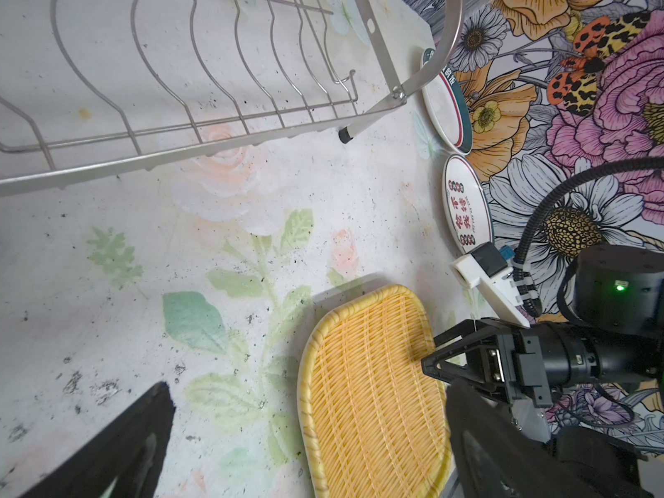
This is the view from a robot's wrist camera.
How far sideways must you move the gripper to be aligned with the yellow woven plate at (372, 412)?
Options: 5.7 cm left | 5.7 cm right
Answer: 5.7 cm right
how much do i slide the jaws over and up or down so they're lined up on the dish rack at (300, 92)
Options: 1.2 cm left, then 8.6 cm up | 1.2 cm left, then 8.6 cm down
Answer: 1.2 cm left, then 8.6 cm up
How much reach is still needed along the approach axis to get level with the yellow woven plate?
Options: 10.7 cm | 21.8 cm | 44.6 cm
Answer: 10.7 cm
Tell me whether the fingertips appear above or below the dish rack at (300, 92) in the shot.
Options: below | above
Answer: below
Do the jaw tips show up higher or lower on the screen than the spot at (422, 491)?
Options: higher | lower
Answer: higher
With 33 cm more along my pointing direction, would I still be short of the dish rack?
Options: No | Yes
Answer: No
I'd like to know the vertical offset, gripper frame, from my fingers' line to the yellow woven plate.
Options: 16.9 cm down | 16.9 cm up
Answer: 16.9 cm down
